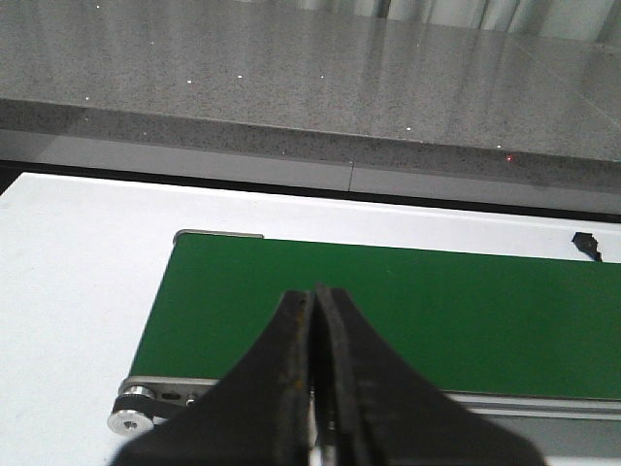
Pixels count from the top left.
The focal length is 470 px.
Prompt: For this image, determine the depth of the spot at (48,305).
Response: about 43.1 cm

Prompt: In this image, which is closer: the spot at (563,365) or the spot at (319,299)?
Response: the spot at (319,299)

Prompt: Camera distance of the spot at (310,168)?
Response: about 60.4 cm

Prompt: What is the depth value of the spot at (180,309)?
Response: about 35.6 cm

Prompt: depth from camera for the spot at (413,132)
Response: about 59.1 cm

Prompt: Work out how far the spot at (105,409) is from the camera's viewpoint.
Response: about 35.8 cm

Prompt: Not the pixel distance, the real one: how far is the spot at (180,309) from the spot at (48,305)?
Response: about 15.8 cm

